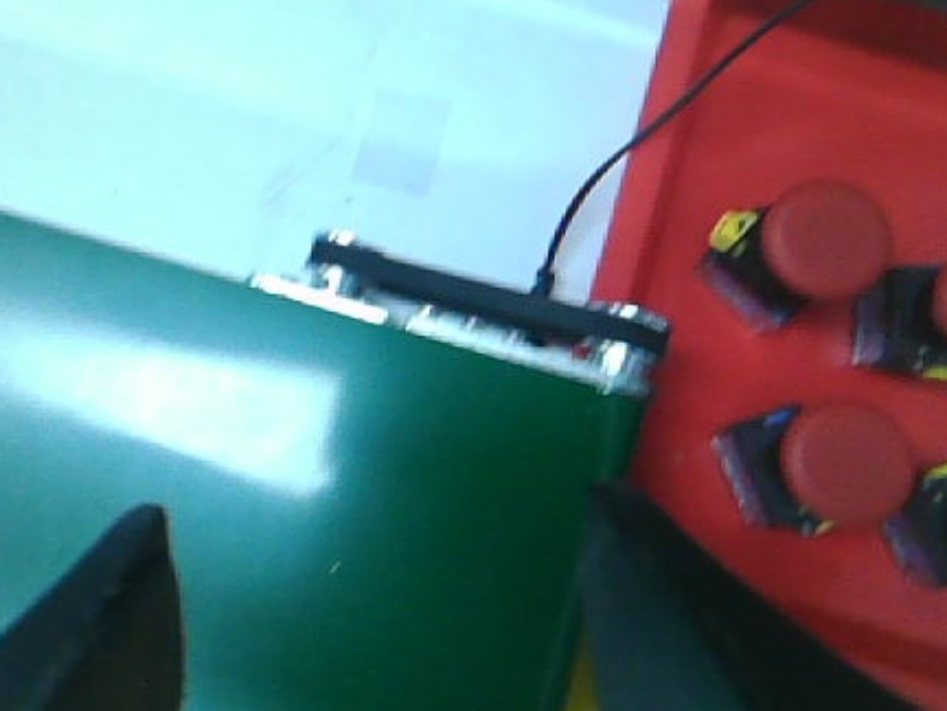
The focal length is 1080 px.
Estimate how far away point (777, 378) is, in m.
0.39
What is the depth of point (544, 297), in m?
0.34
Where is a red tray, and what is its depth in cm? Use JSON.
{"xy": [910, 102], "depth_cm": 41.1}
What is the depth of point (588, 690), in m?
0.38
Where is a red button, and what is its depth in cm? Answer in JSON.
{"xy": [847, 457], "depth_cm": 31.7}
